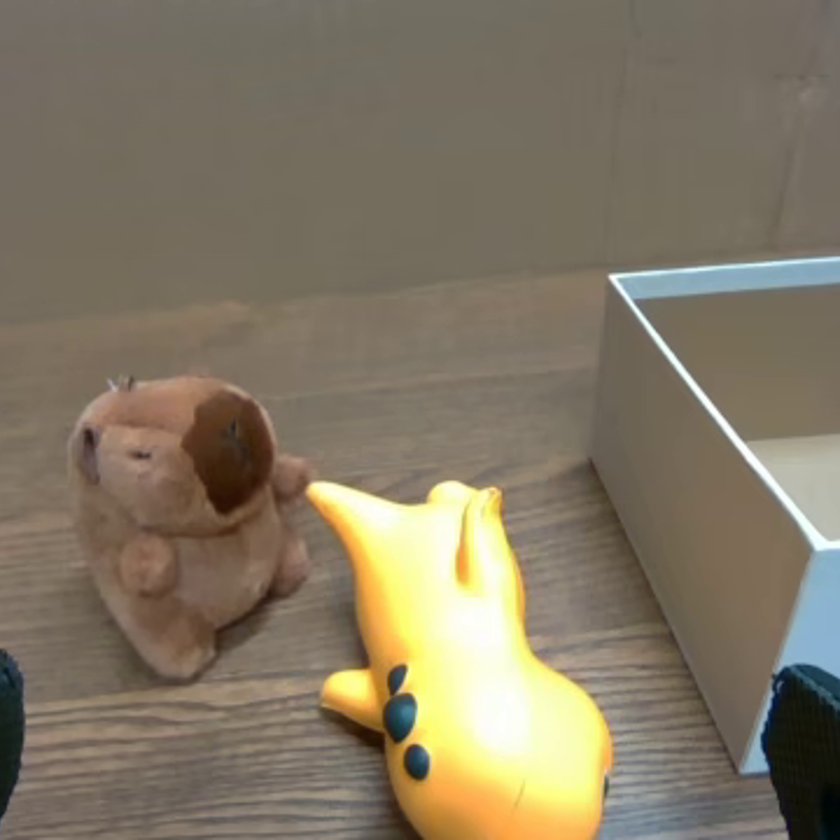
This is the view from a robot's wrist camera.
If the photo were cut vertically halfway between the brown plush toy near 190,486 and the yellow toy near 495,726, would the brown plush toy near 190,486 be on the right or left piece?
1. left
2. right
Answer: 1. left
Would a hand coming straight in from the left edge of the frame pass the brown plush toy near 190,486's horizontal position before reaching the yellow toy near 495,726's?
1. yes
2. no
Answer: 1. yes
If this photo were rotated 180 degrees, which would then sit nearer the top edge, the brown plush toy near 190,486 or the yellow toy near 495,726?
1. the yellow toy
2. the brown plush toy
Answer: 1. the yellow toy
